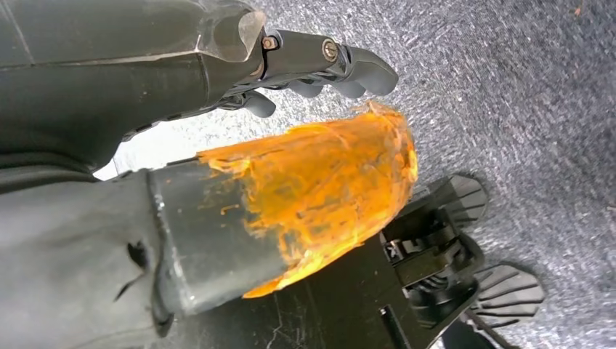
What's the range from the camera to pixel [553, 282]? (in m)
About 0.473 meters.
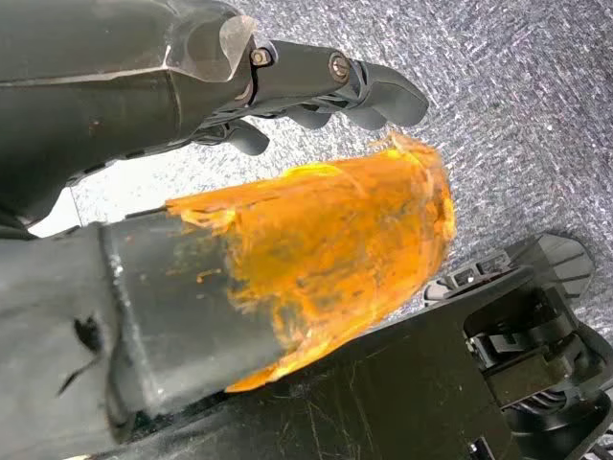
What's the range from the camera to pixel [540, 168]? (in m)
About 0.504 meters.
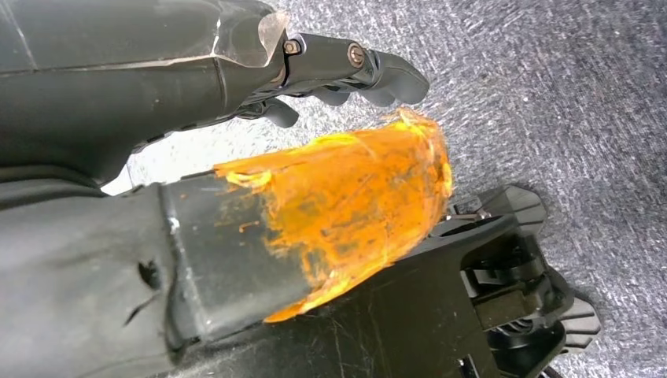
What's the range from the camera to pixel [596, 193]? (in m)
About 0.458 meters.
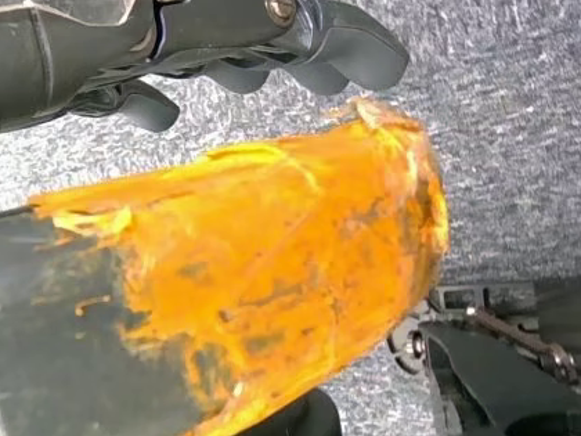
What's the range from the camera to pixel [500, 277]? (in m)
About 0.549 meters.
